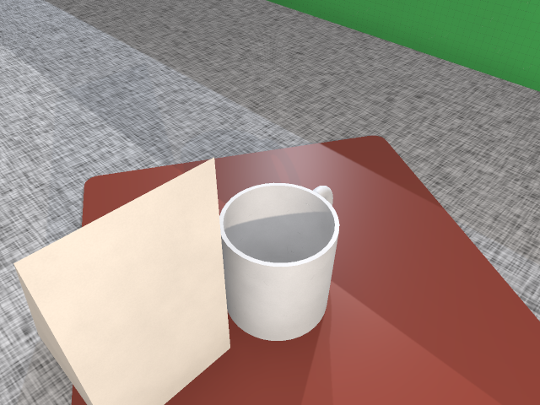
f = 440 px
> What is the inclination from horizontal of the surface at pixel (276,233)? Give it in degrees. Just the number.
90
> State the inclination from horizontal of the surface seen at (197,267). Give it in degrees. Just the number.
90
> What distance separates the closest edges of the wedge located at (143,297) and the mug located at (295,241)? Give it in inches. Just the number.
0.6
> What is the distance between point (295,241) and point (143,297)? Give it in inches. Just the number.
6.5
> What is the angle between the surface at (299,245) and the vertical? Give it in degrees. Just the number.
0
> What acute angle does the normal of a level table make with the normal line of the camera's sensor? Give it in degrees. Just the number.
49
